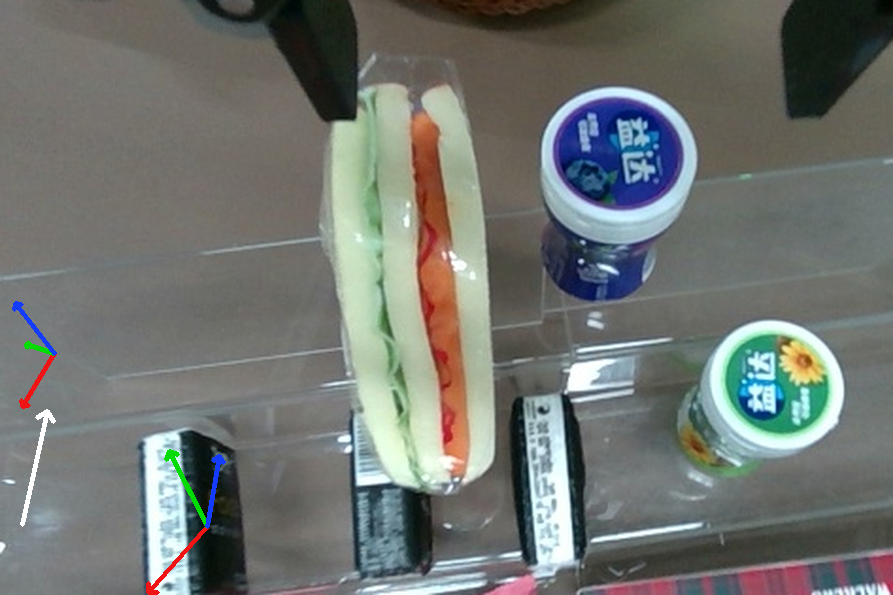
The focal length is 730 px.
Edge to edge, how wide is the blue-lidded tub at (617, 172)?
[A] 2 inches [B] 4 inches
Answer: A
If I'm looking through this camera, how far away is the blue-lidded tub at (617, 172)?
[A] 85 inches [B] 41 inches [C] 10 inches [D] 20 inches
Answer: C
